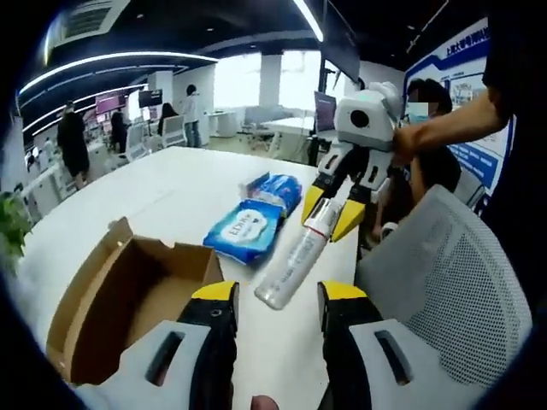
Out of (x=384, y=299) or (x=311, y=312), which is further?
(x=311, y=312)

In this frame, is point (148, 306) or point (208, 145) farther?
point (208, 145)

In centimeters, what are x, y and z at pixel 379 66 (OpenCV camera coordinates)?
(269.5, -372.0, 325.8)

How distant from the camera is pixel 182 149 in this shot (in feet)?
3.152

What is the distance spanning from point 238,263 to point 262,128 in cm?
406.8

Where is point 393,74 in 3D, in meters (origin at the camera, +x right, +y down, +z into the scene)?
(3.091, -3.519, 3.246)

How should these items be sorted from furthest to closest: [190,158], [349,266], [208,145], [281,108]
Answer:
[281,108] > [208,145] > [190,158] > [349,266]

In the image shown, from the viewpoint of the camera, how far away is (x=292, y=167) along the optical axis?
758 mm

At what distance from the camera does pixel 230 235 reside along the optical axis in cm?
33.4

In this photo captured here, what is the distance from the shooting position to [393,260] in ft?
0.786

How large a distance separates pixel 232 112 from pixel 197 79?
2.373 metres

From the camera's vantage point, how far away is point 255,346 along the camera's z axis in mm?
187

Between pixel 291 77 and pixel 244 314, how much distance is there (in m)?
5.389

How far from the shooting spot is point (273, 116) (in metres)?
4.382

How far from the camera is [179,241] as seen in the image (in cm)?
34.4

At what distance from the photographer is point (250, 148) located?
372.8 centimetres

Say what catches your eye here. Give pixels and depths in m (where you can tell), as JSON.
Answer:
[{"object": "clear bottle", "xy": [293, 260]}, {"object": "white table", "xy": [163, 184], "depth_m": 0.569}]

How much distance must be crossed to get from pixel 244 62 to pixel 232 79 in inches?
26.01
